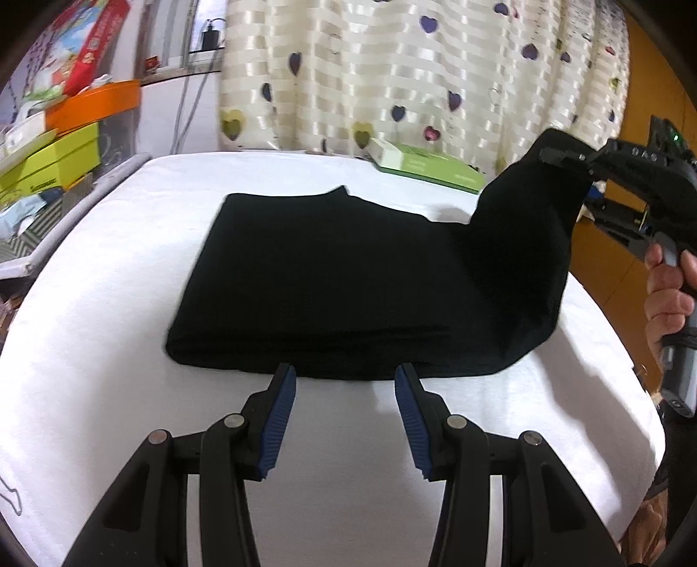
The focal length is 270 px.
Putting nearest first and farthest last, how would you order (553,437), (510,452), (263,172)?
1. (510,452)
2. (553,437)
3. (263,172)

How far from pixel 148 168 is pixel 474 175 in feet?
2.143

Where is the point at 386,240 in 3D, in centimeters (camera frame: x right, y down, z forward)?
(4.1, -5.7, 25.1)

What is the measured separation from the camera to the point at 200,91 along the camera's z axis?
432 mm

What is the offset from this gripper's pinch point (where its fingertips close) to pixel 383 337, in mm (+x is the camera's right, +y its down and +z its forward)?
(25, -11, 39)

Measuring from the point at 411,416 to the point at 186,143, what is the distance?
754 mm

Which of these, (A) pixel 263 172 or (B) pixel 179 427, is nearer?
(B) pixel 179 427

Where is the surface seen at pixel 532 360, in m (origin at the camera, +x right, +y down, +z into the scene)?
(0.164, 0.052, 0.187)

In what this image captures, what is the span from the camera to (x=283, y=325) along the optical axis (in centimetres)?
16.2

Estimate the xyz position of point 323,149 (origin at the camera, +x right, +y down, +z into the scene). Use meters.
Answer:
(-0.048, -0.339, 0.539)

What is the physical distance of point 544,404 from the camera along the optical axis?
155mm

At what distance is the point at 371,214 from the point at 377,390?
0.645 feet

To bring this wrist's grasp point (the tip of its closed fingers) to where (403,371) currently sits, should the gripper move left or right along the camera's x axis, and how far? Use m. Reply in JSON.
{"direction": "right", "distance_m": 0.025}

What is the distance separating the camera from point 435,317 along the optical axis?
18.9cm

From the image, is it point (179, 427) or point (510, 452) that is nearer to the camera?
point (510, 452)

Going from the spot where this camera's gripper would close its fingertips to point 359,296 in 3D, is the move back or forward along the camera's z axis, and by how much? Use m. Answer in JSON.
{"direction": "forward", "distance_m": 0.061}

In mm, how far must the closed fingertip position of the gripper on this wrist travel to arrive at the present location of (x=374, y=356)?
34

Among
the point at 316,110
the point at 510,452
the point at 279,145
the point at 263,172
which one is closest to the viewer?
the point at 510,452

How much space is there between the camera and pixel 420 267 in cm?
22.9

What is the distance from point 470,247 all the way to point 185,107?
2.298 feet

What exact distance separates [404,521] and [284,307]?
5.75 inches

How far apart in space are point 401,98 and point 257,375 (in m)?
0.658

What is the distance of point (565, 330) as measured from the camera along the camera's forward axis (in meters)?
0.228

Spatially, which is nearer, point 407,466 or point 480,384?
point 407,466

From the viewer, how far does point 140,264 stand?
0.185 meters

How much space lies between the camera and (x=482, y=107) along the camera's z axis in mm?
521

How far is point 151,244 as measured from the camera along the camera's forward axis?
207 millimetres
